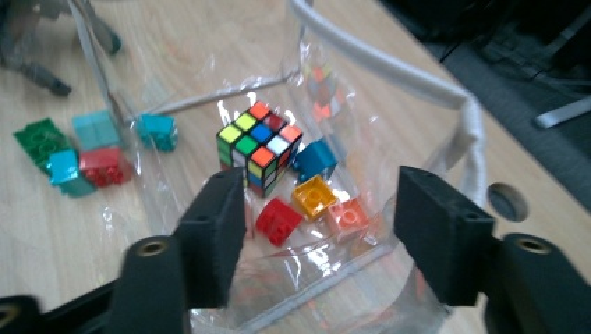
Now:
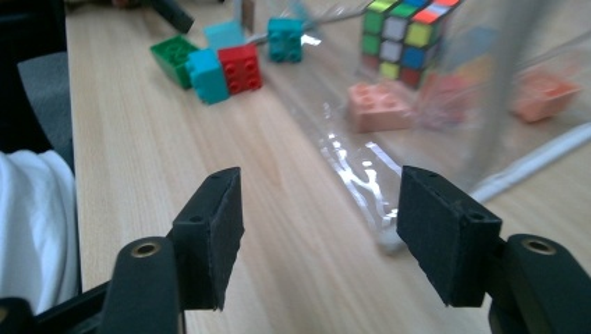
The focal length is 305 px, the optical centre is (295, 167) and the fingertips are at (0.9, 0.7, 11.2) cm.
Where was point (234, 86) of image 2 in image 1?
[100, 183]
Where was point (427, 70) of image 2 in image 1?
[270, 187]
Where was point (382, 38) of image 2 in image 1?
[233, 159]
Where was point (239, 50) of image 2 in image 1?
[102, 155]
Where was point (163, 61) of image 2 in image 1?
[26, 154]
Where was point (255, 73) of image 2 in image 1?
[119, 174]
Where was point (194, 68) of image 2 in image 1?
[53, 175]
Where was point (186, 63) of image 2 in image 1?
[47, 163]
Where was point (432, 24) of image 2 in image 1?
[264, 167]
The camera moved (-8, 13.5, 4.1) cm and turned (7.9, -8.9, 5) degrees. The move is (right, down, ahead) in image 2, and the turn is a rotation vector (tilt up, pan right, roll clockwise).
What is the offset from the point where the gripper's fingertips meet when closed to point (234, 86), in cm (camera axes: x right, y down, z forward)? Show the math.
Same point in image 1: (100, 183)
Lens distortion: small
With the camera's turn undone = (100, 183) rotated by (-7.9, 8.9, -5) degrees = (162, 237)
Shift in y = 237 - 86 = 151 px
Pixels from centre = 237 - 167 = 70 px
Depth = (focal length * move down - pixels from centre * move ahead) / shift = (305 * 13.5 - 70 * 4.1) / 151 = (4117.5 - 287) / 151 = 3830.5 / 151 = 25.4 cm
Right of the camera = (x - centre x) * depth / focal length = (234 - 295) * 25.4 / 305 = -5.1 cm
Down from the camera = (y - centre y) * depth / focal length = (86 - 167) * 25.4 / 305 = -6.7 cm
From the fingertips = (right, down, depth) - fingertips = (-5.1, -6.7, 25.4) - (0.9, 0.7, 11.2) = (-6.0, -7.4, 14.2) cm
Between the fingers? no
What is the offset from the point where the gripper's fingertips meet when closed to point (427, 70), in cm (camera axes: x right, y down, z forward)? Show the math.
Same point in image 1: (270, 187)
Lens distortion: small
With the camera's turn undone = (270, 187) rotated by (-7.9, 8.9, -5) degrees = (321, 230)
Shift in y = 230 - 70 = 160 px
Pixels from centre = 230 - 167 = 63 px
Depth = (focal length * move down - pixels from centre * move ahead) / shift = (305 * 13.5 - 63 * 4.1) / 160 = (4117.5 - 258.3) / 160 = 3859.2 / 160 = 24.1 cm
Right of the camera = (x - centre x) * depth / focal length = (427 - 295) * 24.1 / 305 = 10.4 cm
Down from the camera = (y - centre y) * depth / focal length = (70 - 167) * 24.1 / 305 = -7.7 cm
From the fingertips = (right, down, depth) - fingertips = (10.4, -7.7, 24.1) - (0.9, 0.7, 11.2) = (9.5, -8.4, 12.9) cm
Between the fingers? no
